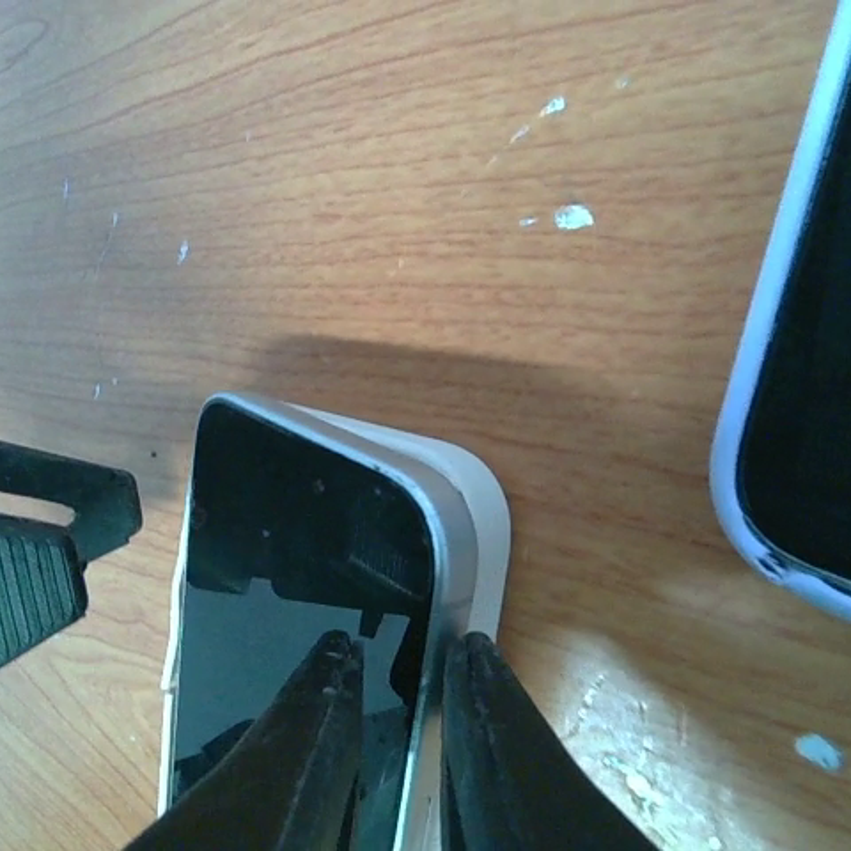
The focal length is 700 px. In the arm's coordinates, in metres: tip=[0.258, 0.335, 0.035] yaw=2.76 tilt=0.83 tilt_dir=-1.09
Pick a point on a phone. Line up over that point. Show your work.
Phone: pixel (841, 433)
Going straight down, the gripper lands at: (407, 658)
Error right in the image ~ 0.049 m
Error up in the image ~ 0.031 m
Image right, in the arm's axes = (cos(yaw), sin(yaw)) = (cos(2.76), sin(2.76)) = (-0.928, 0.372)
Image up, in the arm's axes = (-sin(yaw), cos(yaw)) = (-0.372, -0.928)
Move = error right * image right + error up * image up = 0.049 * (-0.928, 0.372) + 0.031 * (-0.372, -0.928) = (-0.057, -0.011) m
Goal = tip + move = (0.258, 0.335) + (-0.057, -0.011) = (0.201, 0.324) m
Distance to move = sqrt((-0.057)**2 + (-0.011)**2) = 0.058 m
Lined up before moving (within 0.02 m)? 0.058 >= 0.02, so no
